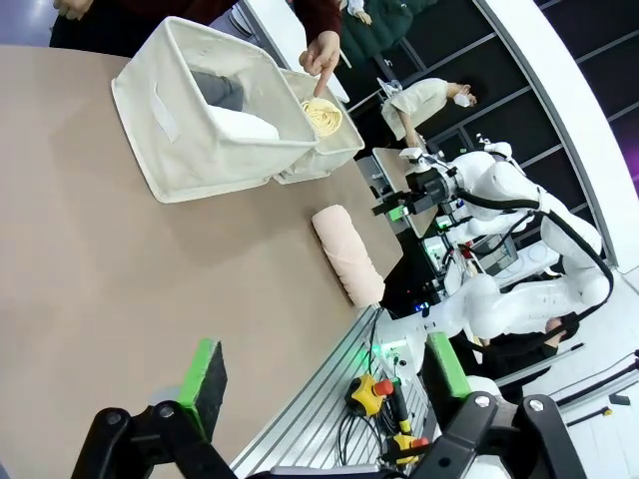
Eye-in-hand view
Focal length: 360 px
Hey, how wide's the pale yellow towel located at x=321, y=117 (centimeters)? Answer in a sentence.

A gripper closing on the pale yellow towel located at x=321, y=117 needs an opening of about 5.5 cm.

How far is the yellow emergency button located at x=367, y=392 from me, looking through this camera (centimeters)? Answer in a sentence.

The yellow emergency button located at x=367, y=392 sits 81.3 cm from the camera.

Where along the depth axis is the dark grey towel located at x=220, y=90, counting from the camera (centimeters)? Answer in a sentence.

From where the picture was taken, the dark grey towel located at x=220, y=90 is about 54.0 cm away.

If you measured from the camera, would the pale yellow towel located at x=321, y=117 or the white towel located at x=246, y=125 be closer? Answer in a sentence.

From the camera's viewpoint, the closer of the pale yellow towel located at x=321, y=117 and the white towel located at x=246, y=125 is the white towel.

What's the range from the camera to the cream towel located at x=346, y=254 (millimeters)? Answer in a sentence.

From the lens, the cream towel located at x=346, y=254 is about 712 mm away.

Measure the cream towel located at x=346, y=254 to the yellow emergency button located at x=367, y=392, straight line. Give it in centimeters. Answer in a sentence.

In the real scene, the cream towel located at x=346, y=254 and the yellow emergency button located at x=367, y=392 are separated by 35.3 cm, point to point.

